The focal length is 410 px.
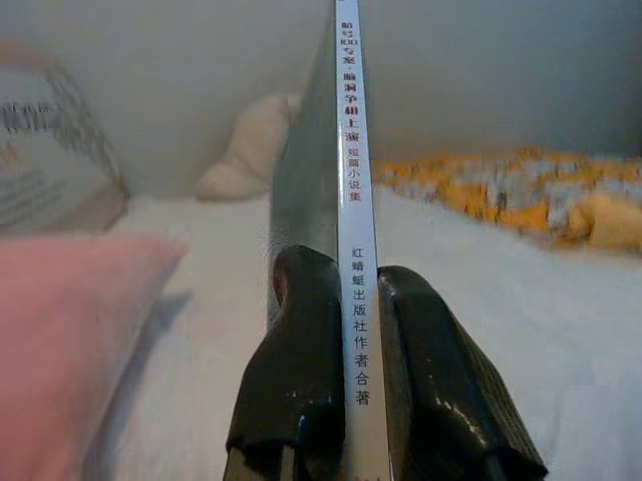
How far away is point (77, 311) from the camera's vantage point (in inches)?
12.59

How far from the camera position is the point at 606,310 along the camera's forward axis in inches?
18.62

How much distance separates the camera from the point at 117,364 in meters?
0.354

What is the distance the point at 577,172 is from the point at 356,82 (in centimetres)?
124.6

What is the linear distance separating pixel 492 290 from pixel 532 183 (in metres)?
0.637

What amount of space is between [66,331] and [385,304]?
29.9 cm

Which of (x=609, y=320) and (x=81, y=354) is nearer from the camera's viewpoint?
(x=81, y=354)

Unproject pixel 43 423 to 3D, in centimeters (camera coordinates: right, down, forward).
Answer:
(-16.5, 10.8, 23.9)

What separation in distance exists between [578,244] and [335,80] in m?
0.679

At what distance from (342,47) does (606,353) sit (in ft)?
1.398

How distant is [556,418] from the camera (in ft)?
1.099

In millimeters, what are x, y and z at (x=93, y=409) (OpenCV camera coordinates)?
(-166, 122, 293)

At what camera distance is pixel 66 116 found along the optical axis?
1.065 meters

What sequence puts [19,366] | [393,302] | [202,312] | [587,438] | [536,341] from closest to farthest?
[393,302], [19,366], [587,438], [536,341], [202,312]

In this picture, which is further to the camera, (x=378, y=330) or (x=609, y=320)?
(x=609, y=320)

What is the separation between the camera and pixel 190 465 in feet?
1.029

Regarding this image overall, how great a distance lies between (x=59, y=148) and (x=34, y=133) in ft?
0.285

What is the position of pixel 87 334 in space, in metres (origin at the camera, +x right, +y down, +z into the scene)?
(-0.183, 0.073, 0.316)

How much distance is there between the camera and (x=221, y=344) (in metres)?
0.467

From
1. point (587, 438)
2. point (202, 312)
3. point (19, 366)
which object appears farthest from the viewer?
point (202, 312)

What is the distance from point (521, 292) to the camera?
1.741 ft

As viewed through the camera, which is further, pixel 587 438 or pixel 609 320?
pixel 609 320

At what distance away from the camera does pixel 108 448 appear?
12.88 inches
